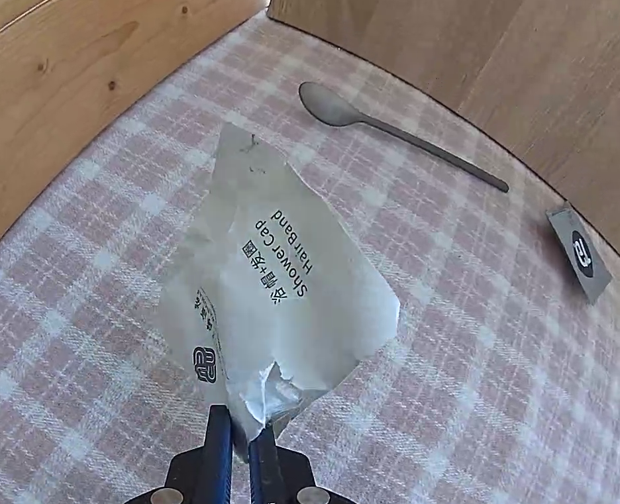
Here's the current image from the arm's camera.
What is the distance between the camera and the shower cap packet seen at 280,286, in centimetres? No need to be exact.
Approximately 11 centimeters.
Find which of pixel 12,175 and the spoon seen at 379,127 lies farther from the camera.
The spoon seen at 379,127 is the farther one.
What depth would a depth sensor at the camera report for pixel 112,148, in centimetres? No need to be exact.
22 centimeters or so.
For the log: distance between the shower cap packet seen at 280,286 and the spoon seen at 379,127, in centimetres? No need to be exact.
Somewhere around 21 centimeters.
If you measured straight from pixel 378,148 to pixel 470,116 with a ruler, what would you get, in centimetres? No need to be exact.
Around 9 centimeters.
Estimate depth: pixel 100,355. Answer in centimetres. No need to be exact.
The depth is 17 centimeters.
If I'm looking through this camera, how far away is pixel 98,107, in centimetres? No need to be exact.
Close to 21 centimeters.
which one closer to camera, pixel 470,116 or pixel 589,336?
Pretty sure it's pixel 589,336.
